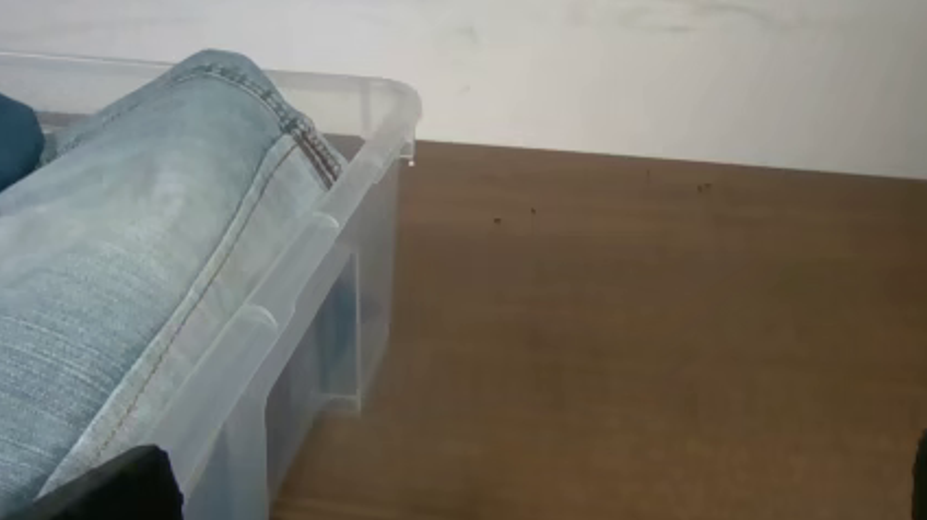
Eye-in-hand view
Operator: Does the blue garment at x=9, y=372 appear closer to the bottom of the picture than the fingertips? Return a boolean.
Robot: False.
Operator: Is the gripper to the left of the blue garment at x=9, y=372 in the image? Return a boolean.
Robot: False
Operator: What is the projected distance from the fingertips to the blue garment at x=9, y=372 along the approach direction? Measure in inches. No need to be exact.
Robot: To be level with the blue garment at x=9, y=372, the gripper must still advance 3 in.
